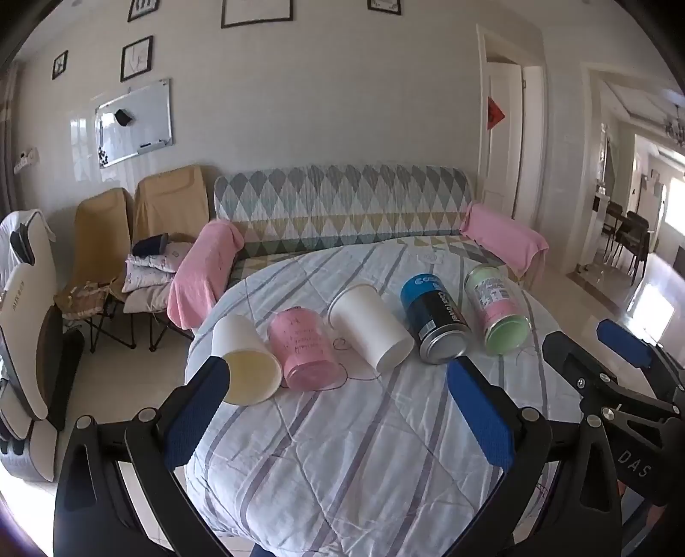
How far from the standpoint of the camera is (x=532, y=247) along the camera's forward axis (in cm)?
104.6

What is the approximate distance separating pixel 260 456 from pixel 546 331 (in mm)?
404

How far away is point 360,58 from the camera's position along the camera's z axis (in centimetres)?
111.1

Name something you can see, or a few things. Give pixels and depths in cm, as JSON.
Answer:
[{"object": "round table", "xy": [342, 462], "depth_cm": 18.3}, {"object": "pink cup", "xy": [306, 349], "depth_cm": 23.7}, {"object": "sofa", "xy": [342, 205], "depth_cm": 135.5}, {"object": "white paper cup", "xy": [246, 357], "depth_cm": 22.3}, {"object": "doorway", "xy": [509, 128], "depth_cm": 186.7}]

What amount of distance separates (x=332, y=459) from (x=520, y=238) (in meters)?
1.380

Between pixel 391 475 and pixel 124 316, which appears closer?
pixel 391 475

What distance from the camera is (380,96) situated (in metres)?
1.254

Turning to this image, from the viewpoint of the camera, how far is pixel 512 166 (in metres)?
2.027

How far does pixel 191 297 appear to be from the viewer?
791 millimetres

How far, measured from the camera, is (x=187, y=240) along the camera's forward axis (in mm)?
1299

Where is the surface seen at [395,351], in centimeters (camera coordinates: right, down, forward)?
(5.9, 7.0, 25.5)

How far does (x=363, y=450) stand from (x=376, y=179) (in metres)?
1.394

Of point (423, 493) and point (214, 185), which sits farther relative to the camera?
point (214, 185)

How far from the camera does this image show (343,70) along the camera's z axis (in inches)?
44.81

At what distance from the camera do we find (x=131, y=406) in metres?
0.874

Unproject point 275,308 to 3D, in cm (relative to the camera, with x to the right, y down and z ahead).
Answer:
(-8.8, 3.8, 37.3)

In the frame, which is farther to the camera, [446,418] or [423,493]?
[446,418]

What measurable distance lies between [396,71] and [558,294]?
2011 millimetres
